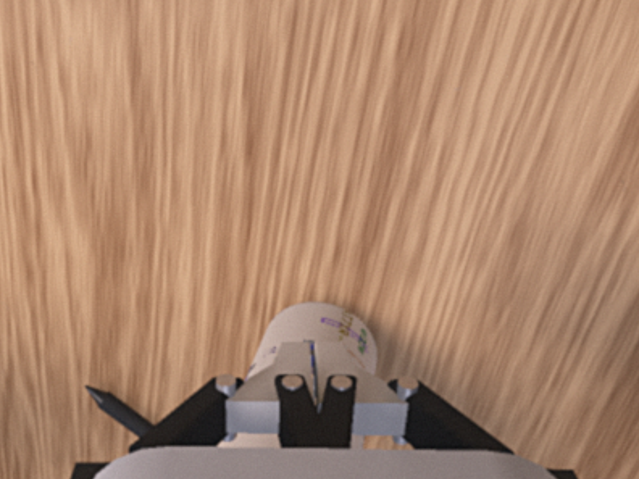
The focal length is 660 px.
Is it the case that the surface at (116, 228) lies farther from the camera than the surface at (349, 62)?
Yes
Range to the surface at (215, 194)? Answer in cm. Just the number.
28.7
What depth does the camera see the surface at (37, 33) at? Answer in cm. Just the number.
26.8
i need the depth for the surface at (583, 445)
Answer in cm. Just the number.
31.3
Check whether the distance from the camera to the surface at (509, 108) is below 35 cm.
Yes
Could you work out the distance between the surface at (583, 445) and the surface at (215, 194)? Answer in cm. Just the number.
20.4
